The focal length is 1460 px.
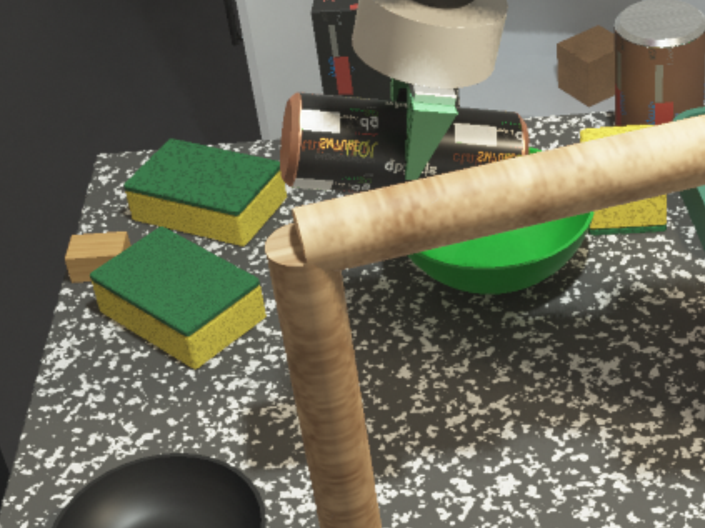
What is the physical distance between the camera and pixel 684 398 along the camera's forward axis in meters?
0.983

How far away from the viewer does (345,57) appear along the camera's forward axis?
113.0 centimetres

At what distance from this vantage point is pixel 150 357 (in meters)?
1.082

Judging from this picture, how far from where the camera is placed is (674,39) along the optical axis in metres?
1.136

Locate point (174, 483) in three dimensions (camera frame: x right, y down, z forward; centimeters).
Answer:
(-11.6, 14.3, 95.7)

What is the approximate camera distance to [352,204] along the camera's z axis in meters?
0.475

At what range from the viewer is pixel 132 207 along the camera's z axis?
120.6 centimetres

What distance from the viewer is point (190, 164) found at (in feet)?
3.961

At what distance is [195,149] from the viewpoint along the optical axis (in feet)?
4.015

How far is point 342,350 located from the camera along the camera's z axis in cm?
50.0
